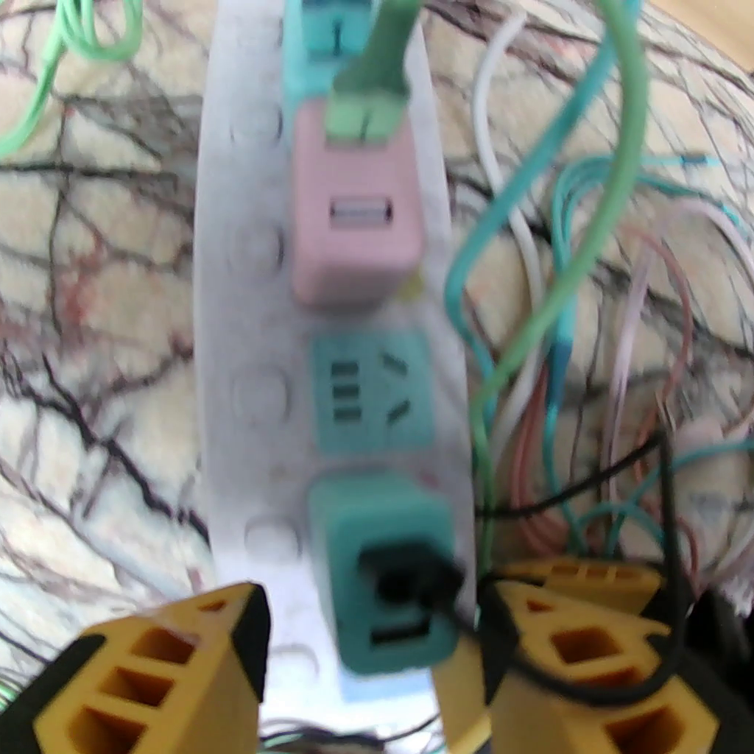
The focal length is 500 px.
Query: If a robot that mixes up left and right were told to grab the one on the left in this view, which of the white power strip seen at (244, 294) or the teal plug seen at (383, 582) would it grab?
Result: the teal plug
Query: Which side of the teal plug seen at (383, 582), right or left in the camera view, faces away from the white power strip seen at (244, 294)?
Result: right
Query: To focus on the teal plug seen at (383, 582) instead of the white power strip seen at (244, 294), should a photographer set the lens nearer or farther?
Result: nearer
